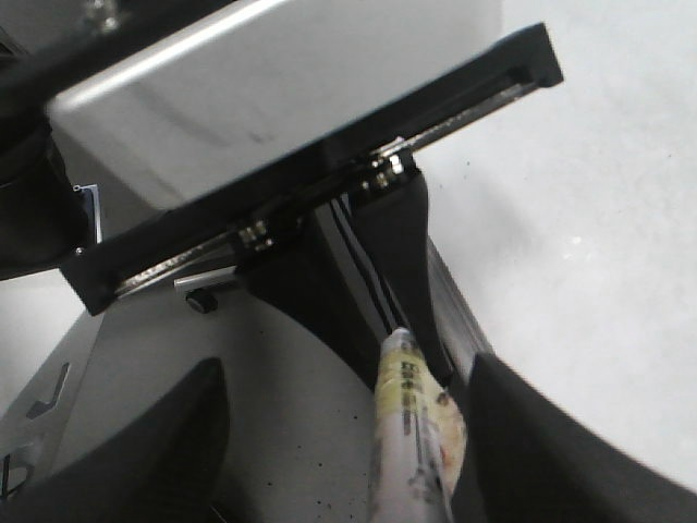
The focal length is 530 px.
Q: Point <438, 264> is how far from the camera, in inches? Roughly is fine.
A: 12 in
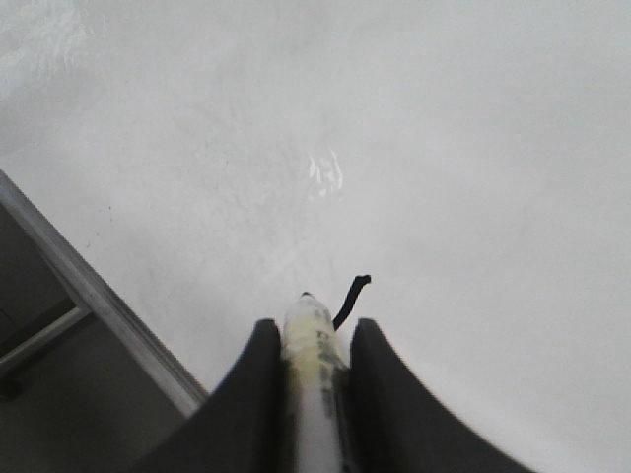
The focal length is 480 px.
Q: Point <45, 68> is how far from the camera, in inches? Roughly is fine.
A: 14 in
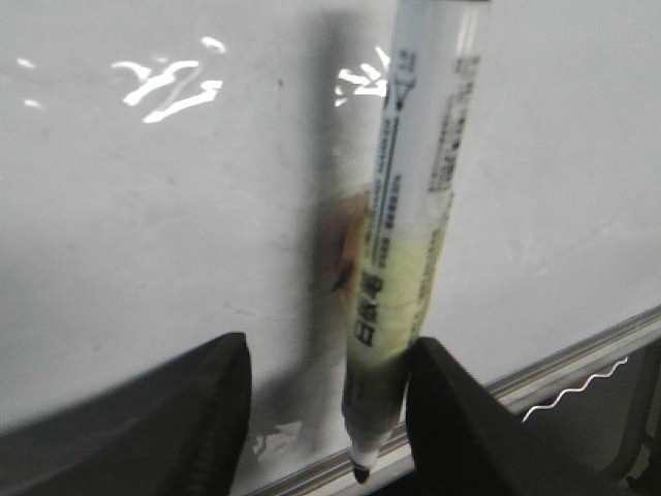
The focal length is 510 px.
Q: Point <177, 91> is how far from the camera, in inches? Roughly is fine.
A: 3 in
